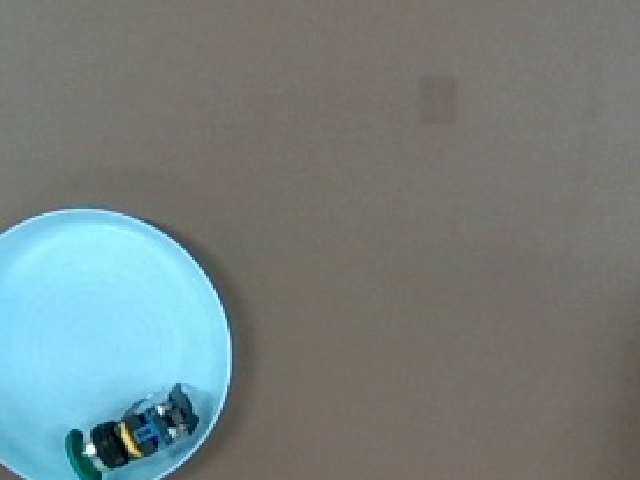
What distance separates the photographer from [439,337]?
57.5 centimetres

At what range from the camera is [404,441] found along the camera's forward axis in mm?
579

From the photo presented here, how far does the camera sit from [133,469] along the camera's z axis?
57.5 cm

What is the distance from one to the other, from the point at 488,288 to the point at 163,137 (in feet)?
0.747

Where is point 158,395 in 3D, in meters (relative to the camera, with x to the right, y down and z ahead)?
(-0.104, 0.101, 0.577)

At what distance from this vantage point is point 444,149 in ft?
1.865

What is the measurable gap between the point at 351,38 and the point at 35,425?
12.70 inches

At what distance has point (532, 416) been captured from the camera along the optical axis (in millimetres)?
574

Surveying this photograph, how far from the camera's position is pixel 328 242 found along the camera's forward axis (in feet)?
1.887

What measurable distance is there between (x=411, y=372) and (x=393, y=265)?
7.0cm

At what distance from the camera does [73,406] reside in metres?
0.585

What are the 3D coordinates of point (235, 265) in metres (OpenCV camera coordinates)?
(-0.054, 0.017, 0.579)

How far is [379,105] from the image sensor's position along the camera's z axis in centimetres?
56.9

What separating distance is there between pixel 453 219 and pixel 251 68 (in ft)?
0.521
